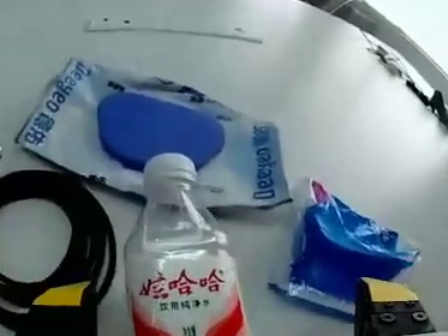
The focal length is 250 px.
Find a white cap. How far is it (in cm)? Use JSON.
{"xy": [171, 165], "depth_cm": 14.5}
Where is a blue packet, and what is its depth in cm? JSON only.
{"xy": [341, 247], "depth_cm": 16.8}
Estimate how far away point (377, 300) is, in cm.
7.9
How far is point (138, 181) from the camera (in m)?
0.175
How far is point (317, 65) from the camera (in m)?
0.425
